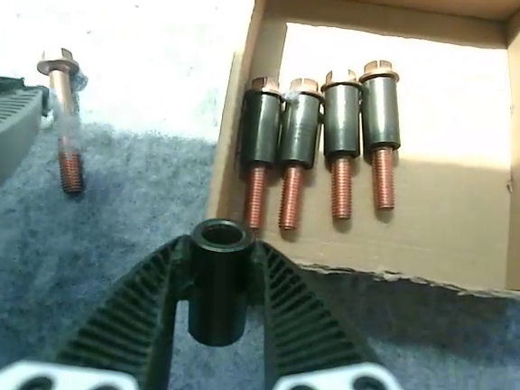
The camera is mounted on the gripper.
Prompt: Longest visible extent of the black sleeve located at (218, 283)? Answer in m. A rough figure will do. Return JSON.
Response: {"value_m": 0.04}

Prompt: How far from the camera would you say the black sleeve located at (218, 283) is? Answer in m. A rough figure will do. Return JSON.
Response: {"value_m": 0.11}

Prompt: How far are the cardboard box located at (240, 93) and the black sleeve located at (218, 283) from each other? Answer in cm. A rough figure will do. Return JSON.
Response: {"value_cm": 9}

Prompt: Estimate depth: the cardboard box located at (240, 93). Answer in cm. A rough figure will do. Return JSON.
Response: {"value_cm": 18}

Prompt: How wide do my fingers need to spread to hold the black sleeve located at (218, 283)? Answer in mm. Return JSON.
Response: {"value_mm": 15}

